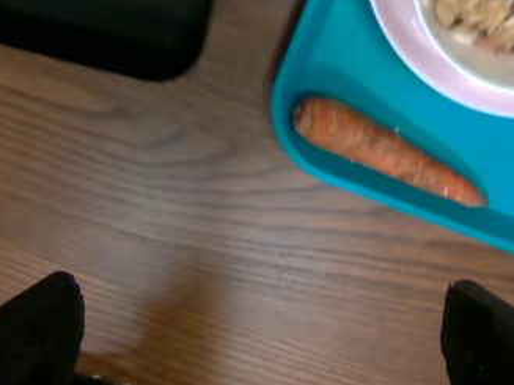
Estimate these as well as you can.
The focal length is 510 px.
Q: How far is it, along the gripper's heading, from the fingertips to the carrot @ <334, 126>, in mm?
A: About 164 millimeters along the axis.
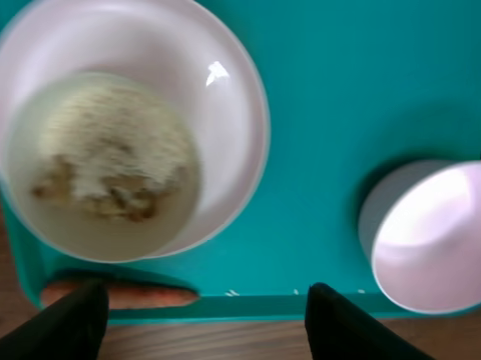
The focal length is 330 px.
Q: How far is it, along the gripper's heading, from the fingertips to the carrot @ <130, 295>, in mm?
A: About 126 millimeters along the axis.
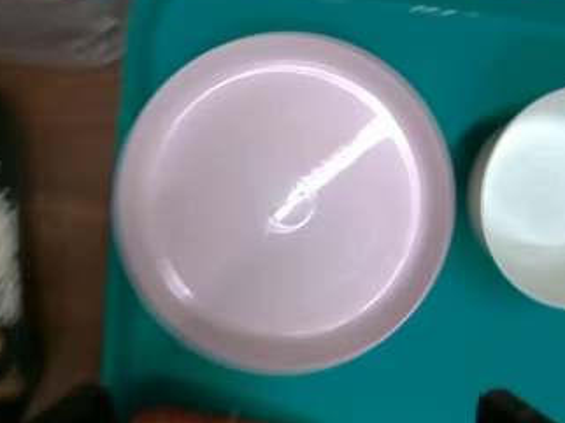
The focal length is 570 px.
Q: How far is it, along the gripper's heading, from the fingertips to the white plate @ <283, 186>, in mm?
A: About 234 millimeters along the axis.
